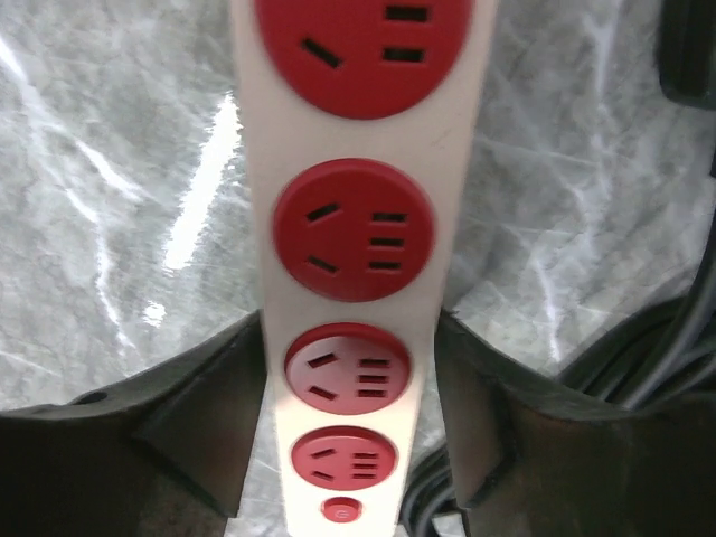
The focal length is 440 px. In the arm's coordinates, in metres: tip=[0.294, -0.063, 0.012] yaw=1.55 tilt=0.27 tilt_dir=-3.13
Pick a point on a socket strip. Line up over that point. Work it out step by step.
Socket strip: at (358, 137)
Going straight down, the gripper lands at: (350, 320)
Error right in the picture ~ 0.006 m
Error up in the picture ~ 0.072 m
Picture right, in the arm's axes = (cos(yaw), sin(yaw)) = (cos(1.55), sin(1.55)) = (0.021, 1.000)
Picture up, in the arm's axes = (-sin(yaw), cos(yaw)) = (-1.000, 0.021)
Move = error right * picture right + error up * picture up = 0.006 * (0.021, 1.000) + 0.072 * (-1.000, 0.021) = (-0.072, 0.008) m
New position = tip + move = (0.294, -0.063) + (-0.072, 0.008) = (0.222, -0.055) m
Distance to move = sqrt((-0.072)**2 + 0.008**2) = 0.072 m
Lined up before moving (within 0.02 m)? 0.072 >= 0.02, so no
